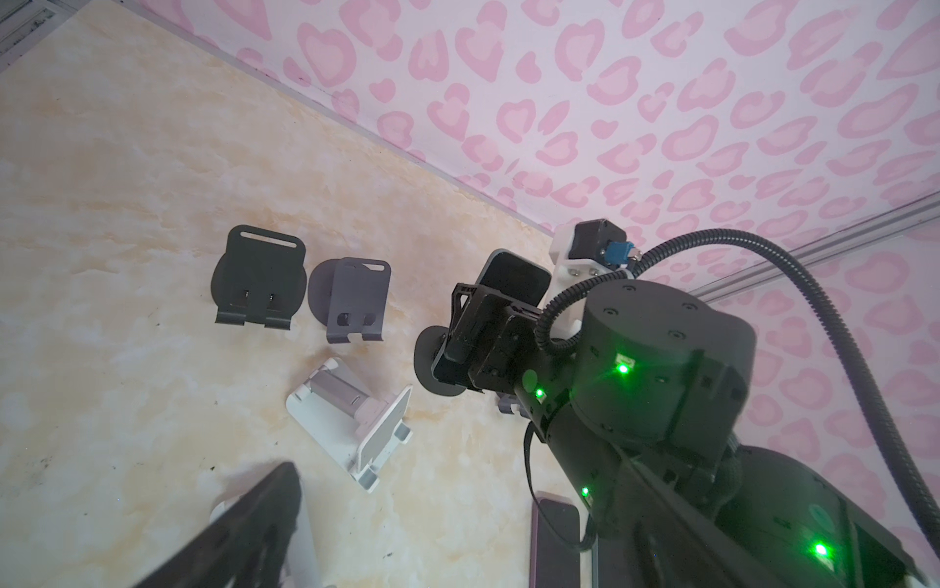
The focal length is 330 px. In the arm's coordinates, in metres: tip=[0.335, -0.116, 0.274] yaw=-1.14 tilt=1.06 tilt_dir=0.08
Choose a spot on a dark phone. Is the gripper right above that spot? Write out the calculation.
Dark phone: at (553, 568)
Where the gripper would land: (298, 487)
Offset right in the image ≈ 0.292 m
Offset up in the image ≈ -0.081 m
Image right, in the arm's axes = (cos(yaw), sin(yaw)) = (cos(-1.14), sin(-1.14)) = (0.418, -0.909)
Image up, in the arm's axes = (-sin(yaw), cos(yaw)) = (0.909, 0.418)
Move = offset right × image right + offset up × image up = 0.292 × (0.418, -0.909) + (-0.081) × (0.909, 0.418) = (0.048, -0.299) m
New position = tip + move = (0.335, -0.116) + (0.048, -0.299) = (0.383, -0.415) m
Length of the move = √(0.048² + (-0.299)²) = 0.303 m
Lined up (within 0.02 m)? 0.303 ≥ 0.02, so no
